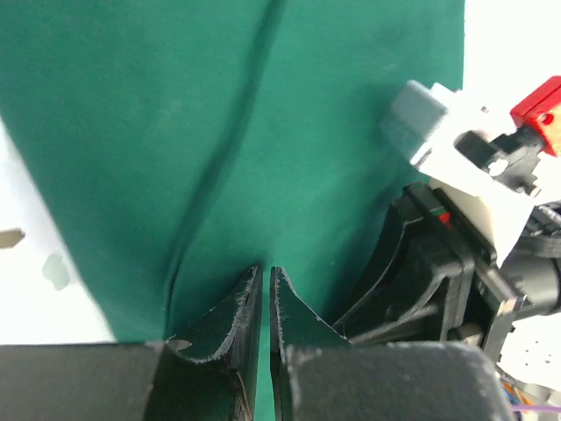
Along the depth axis, the spot at pixel (x=520, y=316) lies beyond the spot at pixel (x=85, y=141) by 5.3 cm.
Along the depth axis, the spot at pixel (x=378, y=19) lies beyond the spot at pixel (x=155, y=153) by 3.8 cm.
Along the depth axis, the spot at pixel (x=430, y=311) lies beyond the spot at pixel (x=14, y=214) by 4.7 cm.
The depth of the spot at pixel (x=3, y=264) is 11.9 cm.
The 3D distance between the spot at pixel (x=430, y=311) and the spot at pixel (x=155, y=153) comes to 14.2 cm.
Going straight from the spot at pixel (x=520, y=316) to the spot at pixel (x=3, y=264) covers 22.4 cm.
